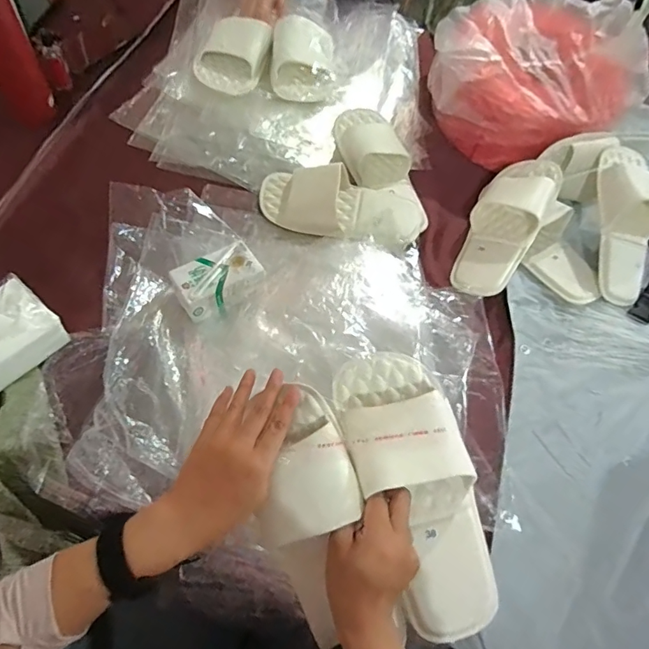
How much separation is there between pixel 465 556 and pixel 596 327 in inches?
15.50

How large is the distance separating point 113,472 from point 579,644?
525 mm

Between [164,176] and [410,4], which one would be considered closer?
[164,176]

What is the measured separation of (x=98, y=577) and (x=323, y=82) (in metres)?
0.747

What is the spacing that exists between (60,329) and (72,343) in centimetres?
3.0

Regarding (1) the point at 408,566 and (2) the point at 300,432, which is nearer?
(1) the point at 408,566

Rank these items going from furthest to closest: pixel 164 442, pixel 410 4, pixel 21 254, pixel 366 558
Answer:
pixel 410 4, pixel 21 254, pixel 164 442, pixel 366 558

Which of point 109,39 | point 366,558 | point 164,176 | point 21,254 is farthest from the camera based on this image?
point 109,39

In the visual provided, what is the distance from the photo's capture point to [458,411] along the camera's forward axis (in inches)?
22.09

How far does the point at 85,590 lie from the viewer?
0.335 m

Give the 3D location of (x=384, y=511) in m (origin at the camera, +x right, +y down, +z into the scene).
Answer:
(0.050, 0.160, 0.389)

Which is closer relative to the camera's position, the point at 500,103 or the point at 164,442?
the point at 164,442

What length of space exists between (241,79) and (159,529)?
26.66 inches

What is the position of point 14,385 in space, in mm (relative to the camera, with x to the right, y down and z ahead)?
(-354, 70, 496)

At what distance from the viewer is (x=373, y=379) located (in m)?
0.473

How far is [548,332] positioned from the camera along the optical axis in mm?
655

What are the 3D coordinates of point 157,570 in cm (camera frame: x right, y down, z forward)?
(-13.2, 19.5, 34.5)

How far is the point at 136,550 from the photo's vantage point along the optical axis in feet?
1.117

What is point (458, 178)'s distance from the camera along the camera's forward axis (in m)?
0.759

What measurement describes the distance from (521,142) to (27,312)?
0.713 metres

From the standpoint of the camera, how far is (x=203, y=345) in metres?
0.538

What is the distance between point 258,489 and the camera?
0.375 meters

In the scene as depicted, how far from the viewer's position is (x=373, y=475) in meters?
0.406
